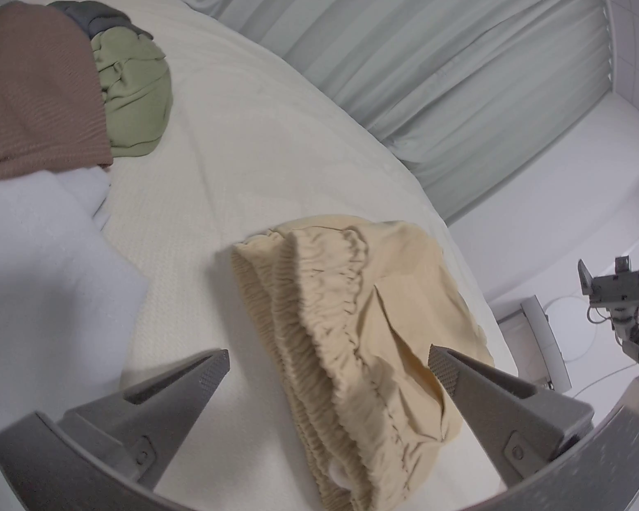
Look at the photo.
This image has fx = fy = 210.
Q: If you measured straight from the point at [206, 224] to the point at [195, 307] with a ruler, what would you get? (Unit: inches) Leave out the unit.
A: 2
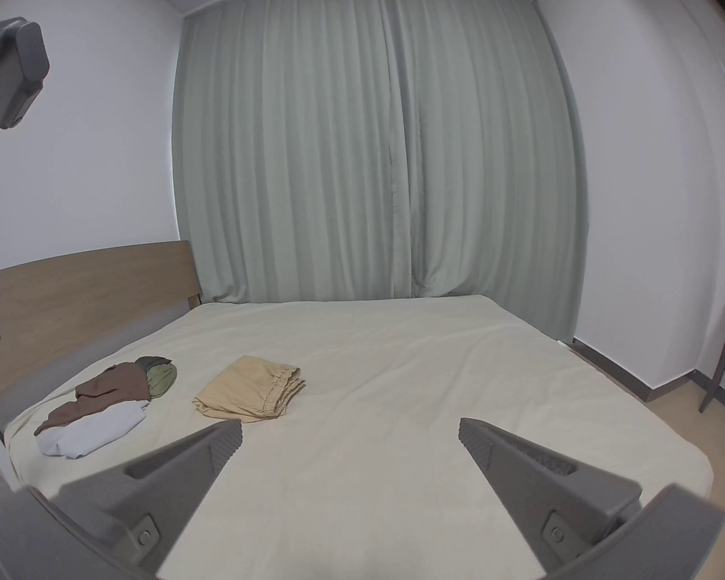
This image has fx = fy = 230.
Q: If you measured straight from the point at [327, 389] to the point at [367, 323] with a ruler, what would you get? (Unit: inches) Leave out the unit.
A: 20
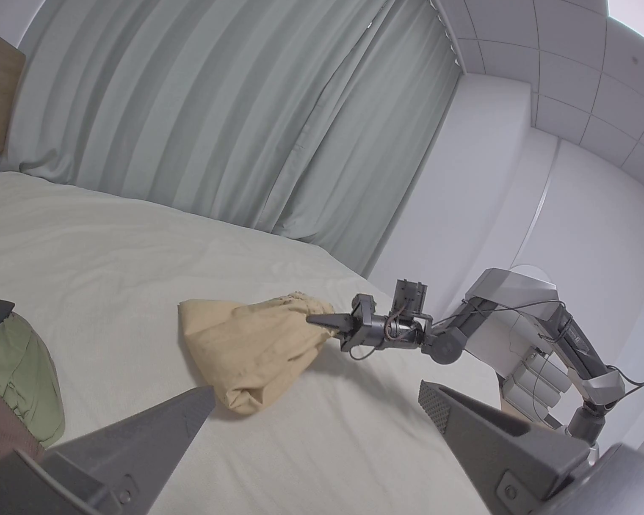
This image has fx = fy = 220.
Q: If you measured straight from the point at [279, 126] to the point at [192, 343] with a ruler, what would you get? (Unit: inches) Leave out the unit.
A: 47
